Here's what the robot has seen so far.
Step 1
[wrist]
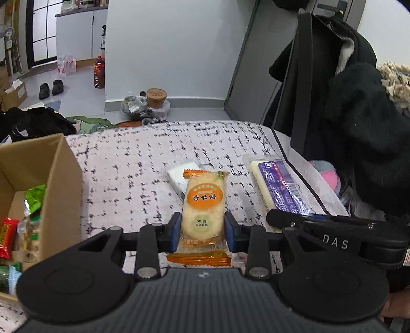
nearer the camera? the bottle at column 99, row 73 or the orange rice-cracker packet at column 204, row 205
the orange rice-cracker packet

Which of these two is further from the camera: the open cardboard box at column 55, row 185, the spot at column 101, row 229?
the spot at column 101, row 229

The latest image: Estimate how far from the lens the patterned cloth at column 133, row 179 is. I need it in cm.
about 28.4 centimetres

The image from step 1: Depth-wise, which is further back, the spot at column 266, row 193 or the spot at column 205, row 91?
the spot at column 205, row 91

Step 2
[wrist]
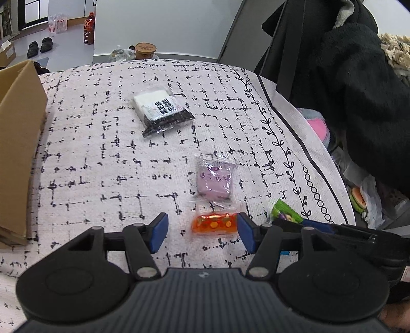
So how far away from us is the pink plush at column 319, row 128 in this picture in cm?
about 28.1 centimetres

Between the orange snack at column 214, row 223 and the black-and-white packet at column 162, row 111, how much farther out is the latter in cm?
about 3.2 centimetres

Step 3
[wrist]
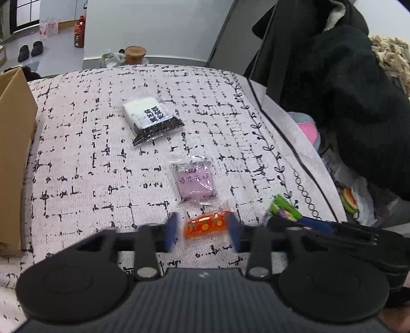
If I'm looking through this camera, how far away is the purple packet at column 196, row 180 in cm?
about 20.4 centimetres

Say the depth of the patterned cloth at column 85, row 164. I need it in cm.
about 19.2 centimetres

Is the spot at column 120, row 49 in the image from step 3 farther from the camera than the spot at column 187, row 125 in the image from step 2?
yes

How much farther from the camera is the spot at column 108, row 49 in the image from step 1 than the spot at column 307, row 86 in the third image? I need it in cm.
58.8 centimetres

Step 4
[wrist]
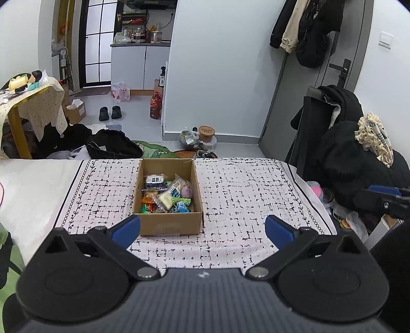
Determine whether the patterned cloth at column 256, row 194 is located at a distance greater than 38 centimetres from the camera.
yes

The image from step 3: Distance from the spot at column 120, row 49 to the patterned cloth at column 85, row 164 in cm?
about 118.9 centimetres

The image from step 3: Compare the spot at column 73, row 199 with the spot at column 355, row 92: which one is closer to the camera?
the spot at column 73, row 199

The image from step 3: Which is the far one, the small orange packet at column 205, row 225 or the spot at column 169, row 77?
the spot at column 169, row 77

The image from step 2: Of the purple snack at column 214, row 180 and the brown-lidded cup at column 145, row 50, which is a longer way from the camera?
the brown-lidded cup

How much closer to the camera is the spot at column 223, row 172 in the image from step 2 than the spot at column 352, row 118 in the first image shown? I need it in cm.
5.1 centimetres

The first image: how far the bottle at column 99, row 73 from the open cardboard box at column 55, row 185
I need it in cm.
about 152.9 centimetres

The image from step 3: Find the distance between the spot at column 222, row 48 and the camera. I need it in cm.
about 112.0 centimetres

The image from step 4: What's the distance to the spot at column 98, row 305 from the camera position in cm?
about 3.9 centimetres

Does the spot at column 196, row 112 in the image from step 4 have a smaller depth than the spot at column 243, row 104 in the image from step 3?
no

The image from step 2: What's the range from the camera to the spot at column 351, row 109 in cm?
about 23.5 centimetres

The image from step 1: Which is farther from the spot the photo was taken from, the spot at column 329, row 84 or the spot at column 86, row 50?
the spot at column 86, row 50

